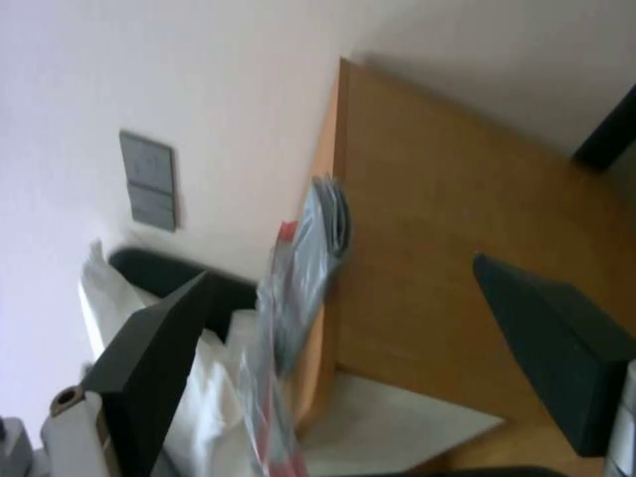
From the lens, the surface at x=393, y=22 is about 41.1 cm away.
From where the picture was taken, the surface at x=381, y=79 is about 43.0 cm away.
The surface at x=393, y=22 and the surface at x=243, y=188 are 33.6 cm apart.
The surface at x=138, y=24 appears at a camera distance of 44.0 cm.
